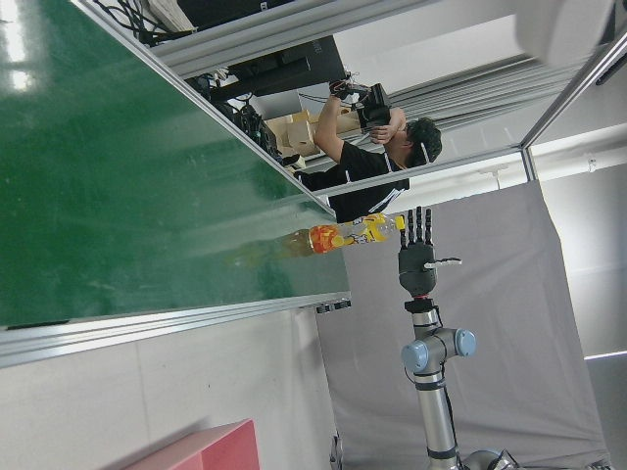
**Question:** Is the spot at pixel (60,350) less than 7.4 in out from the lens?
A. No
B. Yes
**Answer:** A.

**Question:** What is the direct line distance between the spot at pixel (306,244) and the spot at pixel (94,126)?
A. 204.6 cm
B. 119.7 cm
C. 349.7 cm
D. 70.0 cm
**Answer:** D.

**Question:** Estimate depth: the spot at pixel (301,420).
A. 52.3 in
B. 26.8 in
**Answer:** A.

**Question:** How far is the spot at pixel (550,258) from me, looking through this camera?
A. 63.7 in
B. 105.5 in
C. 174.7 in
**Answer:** A.

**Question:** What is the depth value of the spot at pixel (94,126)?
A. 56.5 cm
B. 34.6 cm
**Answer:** B.

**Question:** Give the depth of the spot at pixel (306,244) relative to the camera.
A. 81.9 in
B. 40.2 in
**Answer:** B.

